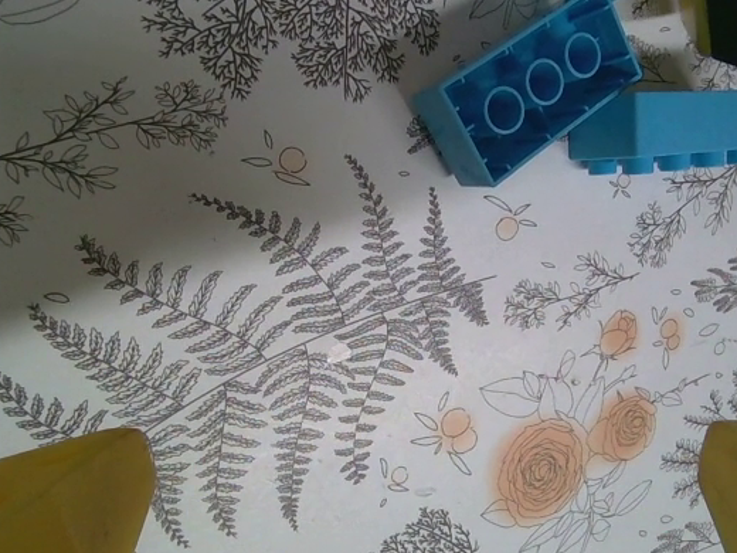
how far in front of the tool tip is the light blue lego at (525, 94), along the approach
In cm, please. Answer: 9.1
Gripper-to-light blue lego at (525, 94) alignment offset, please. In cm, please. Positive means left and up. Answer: -2.9, +4.2
